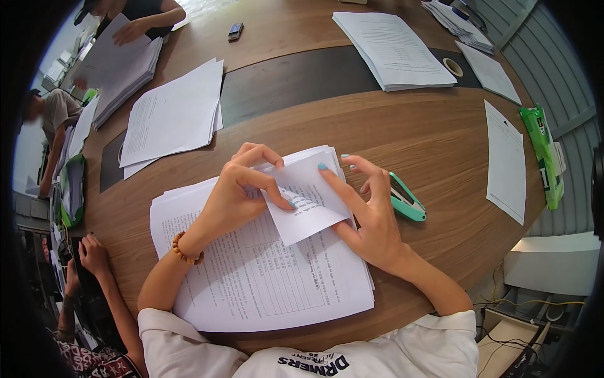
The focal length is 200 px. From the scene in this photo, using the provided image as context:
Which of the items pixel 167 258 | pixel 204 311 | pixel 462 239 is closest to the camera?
pixel 167 258

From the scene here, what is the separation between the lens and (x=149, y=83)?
0.345 meters

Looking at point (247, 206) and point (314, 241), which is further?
point (314, 241)

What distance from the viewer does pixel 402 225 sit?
0.931ft

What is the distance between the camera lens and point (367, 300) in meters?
0.210

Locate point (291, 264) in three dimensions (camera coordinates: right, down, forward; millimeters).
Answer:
(-23, 87, 220)

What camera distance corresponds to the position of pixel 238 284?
0.713ft

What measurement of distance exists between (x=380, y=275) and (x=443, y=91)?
41.4cm

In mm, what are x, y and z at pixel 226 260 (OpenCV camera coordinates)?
(-108, 88, 223)

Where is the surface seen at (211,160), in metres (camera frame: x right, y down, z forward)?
(-0.172, -0.054, 0.305)

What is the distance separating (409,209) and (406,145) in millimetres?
115

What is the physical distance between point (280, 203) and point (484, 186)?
41.2cm

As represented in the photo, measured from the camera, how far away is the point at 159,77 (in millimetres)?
347

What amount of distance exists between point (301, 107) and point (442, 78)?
1.095ft

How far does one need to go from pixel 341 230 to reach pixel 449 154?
27.1 cm

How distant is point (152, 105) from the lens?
0.328m

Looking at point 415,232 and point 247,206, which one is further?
point 415,232

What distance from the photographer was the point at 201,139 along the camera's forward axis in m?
0.300

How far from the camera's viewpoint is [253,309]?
0.687ft

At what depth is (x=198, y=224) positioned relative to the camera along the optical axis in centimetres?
18.3

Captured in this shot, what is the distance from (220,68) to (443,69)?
51.6 cm

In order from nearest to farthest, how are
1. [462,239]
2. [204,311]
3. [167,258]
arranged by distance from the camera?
[167,258] < [204,311] < [462,239]
